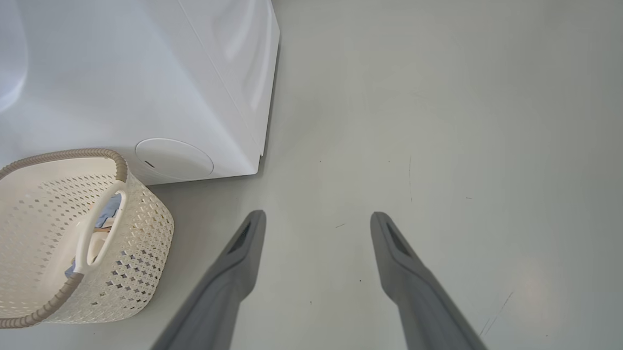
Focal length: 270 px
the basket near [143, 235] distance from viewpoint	12.8in
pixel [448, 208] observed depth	13.0in
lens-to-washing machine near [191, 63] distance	9.9in
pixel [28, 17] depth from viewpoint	7.8in
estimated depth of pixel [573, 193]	12.0in
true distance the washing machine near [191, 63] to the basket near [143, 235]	8.7in
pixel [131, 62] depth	9.4in
